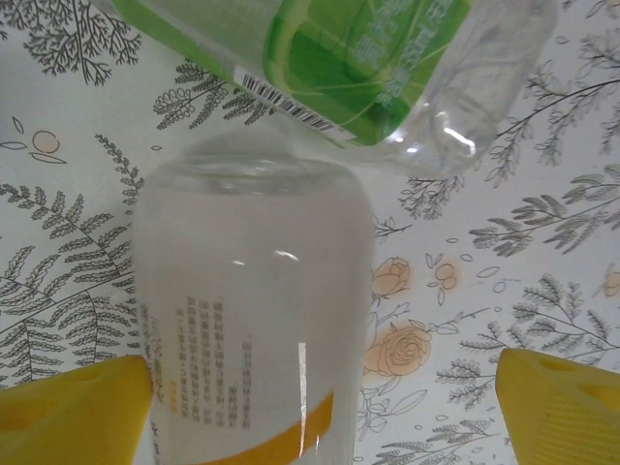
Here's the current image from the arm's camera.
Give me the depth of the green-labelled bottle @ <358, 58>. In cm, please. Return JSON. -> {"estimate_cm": 8.0}
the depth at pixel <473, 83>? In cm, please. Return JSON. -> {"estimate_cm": 9.2}
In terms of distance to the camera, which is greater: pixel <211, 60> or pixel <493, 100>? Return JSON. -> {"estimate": "pixel <493, 100>"}
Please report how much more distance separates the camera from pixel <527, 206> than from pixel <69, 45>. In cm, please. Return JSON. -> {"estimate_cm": 5.4}
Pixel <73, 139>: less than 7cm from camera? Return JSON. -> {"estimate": false}
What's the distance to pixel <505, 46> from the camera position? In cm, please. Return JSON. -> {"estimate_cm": 14.5}
